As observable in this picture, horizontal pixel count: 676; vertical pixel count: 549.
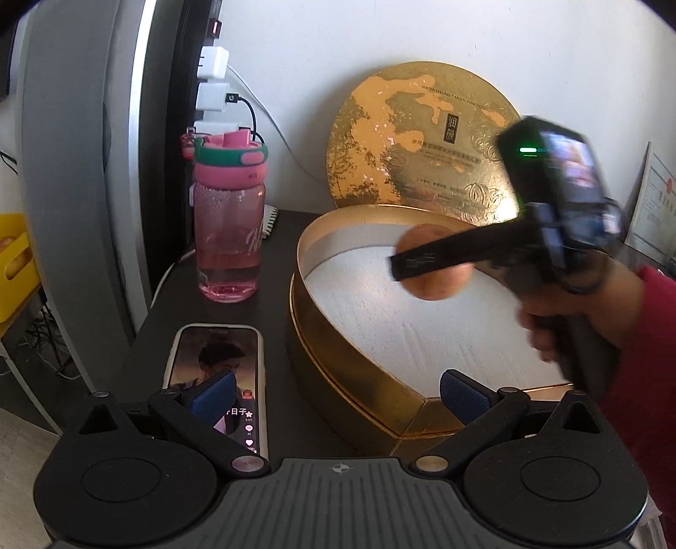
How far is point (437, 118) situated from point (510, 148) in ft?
1.10

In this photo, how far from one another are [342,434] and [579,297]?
0.613 ft

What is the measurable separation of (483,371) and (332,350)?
175 mm

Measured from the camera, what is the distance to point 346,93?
1.451ft

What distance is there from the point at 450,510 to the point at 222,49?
48.2cm

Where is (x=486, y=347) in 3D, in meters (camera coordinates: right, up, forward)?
(0.160, -0.056, 0.321)

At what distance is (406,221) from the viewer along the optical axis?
44.0 cm

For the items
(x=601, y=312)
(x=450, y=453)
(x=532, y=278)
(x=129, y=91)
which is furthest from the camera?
(x=129, y=91)

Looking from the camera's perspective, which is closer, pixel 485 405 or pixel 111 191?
pixel 485 405

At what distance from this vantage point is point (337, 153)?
0.43 m

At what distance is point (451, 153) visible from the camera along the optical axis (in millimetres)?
431

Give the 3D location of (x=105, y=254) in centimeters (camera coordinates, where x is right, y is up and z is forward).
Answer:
(-32.1, 5.8, 33.4)

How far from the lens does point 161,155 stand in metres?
0.35

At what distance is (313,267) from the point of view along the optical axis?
373 millimetres

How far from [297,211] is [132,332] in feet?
1.19

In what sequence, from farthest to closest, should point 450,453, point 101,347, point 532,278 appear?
point 101,347, point 532,278, point 450,453

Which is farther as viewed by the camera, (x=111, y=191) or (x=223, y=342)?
(x=111, y=191)

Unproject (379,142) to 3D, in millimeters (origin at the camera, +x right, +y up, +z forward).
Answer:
(55, 230, 427)

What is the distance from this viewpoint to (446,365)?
11.34 inches

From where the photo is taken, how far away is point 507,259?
0.582 ft

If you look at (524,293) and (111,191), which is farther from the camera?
(111,191)

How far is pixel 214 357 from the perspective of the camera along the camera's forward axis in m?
0.25

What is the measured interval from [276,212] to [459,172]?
12.13 inches
